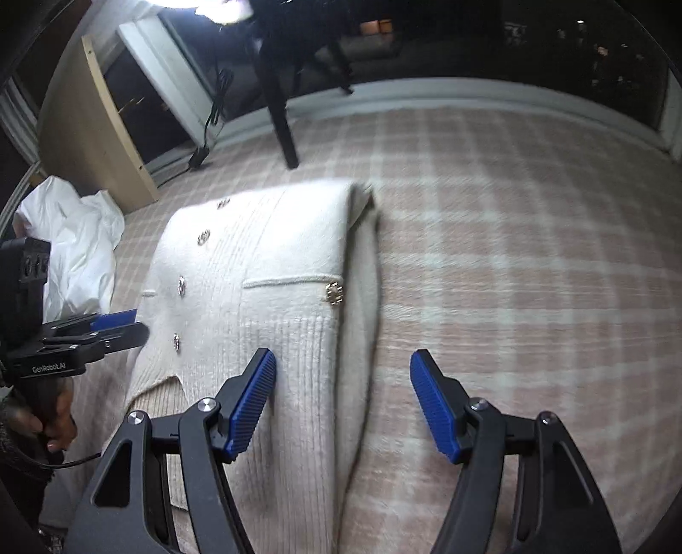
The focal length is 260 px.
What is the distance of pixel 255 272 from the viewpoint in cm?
13.1

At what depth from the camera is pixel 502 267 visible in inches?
5.63

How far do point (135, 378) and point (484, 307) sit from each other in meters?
0.240

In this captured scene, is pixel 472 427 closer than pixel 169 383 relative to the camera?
Yes

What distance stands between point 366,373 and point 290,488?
0.073m

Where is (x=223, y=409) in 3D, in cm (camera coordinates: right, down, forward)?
(-3.8, 4.1, 7.2)

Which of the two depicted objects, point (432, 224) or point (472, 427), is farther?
point (432, 224)

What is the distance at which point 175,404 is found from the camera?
12.8 cm

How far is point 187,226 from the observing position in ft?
0.575

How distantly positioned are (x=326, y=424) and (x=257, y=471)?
0.042 metres

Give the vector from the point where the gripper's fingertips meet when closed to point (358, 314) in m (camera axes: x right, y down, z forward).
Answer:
(0.009, -0.020, 0.018)

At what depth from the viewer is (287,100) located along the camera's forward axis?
0.334m

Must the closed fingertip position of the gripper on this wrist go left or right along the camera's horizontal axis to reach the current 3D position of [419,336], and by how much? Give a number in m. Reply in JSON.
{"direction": "right", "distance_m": 0.043}

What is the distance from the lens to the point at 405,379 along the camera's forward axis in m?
0.132

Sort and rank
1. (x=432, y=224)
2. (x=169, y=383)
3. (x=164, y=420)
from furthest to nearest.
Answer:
(x=432, y=224) → (x=169, y=383) → (x=164, y=420)

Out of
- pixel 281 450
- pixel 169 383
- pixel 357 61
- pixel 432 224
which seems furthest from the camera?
pixel 357 61

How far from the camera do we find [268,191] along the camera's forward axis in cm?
16.1

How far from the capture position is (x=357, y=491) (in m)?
0.109

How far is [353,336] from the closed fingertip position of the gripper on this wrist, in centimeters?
1.5

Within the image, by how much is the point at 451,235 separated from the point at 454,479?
0.495ft

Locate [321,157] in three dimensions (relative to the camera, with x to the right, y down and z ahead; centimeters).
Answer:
(-2.0, -13.4, 25.3)

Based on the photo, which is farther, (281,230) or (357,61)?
(357,61)

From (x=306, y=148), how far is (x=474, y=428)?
301 millimetres

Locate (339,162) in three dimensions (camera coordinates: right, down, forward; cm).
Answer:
(-0.2, -12.0, 23.8)

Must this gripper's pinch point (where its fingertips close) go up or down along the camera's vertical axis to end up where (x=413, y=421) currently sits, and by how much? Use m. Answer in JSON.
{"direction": "down", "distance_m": 0.035}

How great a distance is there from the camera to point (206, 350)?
123 mm
